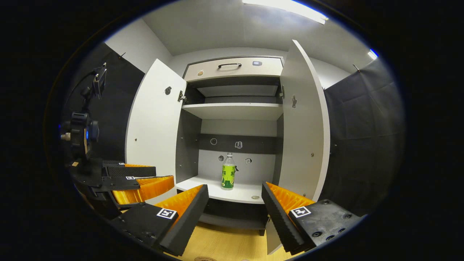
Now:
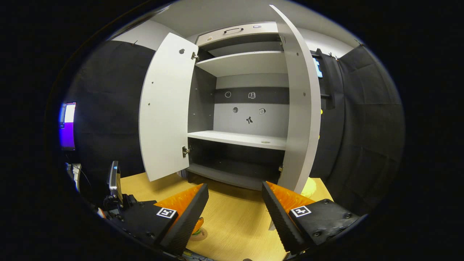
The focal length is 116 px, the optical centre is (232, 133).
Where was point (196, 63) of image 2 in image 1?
[183, 107]
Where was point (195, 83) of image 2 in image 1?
[181, 130]
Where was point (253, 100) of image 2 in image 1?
[240, 150]
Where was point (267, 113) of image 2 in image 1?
[253, 163]
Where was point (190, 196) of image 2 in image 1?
on the gripper
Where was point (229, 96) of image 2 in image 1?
[214, 144]
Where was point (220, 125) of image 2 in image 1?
[205, 172]
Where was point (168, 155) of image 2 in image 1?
hidden
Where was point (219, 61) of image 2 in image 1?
[209, 107]
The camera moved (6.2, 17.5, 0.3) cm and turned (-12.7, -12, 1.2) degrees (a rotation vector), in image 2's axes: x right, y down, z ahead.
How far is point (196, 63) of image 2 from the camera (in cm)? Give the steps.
Match in image 1: (183, 107)
Lens distortion: too large to triangulate
Estimated depth ≈ 50.9 cm
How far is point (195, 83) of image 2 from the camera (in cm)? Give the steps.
Match in image 1: (181, 130)
Lens distortion: too large to triangulate
Estimated depth ≈ 55.0 cm
